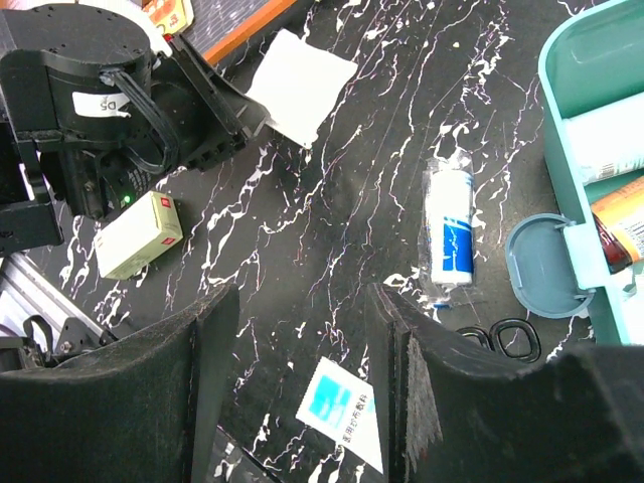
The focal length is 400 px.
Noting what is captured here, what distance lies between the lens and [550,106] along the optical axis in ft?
0.58

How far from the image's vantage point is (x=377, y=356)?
0.12 m

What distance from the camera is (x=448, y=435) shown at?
0.06m

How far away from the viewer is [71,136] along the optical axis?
21.2 centimetres

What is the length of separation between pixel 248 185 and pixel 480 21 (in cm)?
26.0

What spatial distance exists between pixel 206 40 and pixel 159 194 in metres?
0.19

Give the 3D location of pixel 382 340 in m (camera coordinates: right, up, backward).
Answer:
(0.017, -0.027, -0.111)

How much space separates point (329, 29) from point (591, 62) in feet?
0.86

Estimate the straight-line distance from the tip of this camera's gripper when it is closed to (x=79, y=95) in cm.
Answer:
15.2

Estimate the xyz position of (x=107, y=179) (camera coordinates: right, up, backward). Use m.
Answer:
(-0.128, 0.039, -0.234)

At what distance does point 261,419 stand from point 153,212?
244mm

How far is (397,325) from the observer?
0.10m

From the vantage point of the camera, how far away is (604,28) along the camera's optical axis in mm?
183

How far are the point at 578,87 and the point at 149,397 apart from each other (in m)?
0.26

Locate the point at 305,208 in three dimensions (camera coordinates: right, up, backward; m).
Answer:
(-0.017, 0.035, -0.380)

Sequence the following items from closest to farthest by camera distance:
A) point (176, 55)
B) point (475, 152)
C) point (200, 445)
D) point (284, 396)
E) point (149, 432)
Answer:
point (149, 432), point (200, 445), point (176, 55), point (475, 152), point (284, 396)

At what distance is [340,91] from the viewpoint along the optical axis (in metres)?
0.38

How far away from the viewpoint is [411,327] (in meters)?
0.10

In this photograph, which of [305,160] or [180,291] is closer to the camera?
[305,160]

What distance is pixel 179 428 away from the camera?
0.08 m

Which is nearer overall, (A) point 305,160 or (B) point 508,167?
(B) point 508,167

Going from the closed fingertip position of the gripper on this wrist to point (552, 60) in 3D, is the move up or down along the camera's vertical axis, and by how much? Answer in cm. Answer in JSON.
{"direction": "up", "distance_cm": 10.5}

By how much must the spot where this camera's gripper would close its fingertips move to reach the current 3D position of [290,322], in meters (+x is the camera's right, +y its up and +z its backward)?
(-0.022, -0.056, -0.222)

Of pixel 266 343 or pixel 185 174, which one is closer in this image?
pixel 266 343

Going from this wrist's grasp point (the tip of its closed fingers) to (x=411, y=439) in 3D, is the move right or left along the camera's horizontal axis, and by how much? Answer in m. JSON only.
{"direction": "right", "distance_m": 0.026}

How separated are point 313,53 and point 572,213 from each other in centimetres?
29.9

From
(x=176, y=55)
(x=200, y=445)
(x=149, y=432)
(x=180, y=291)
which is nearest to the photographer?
(x=149, y=432)
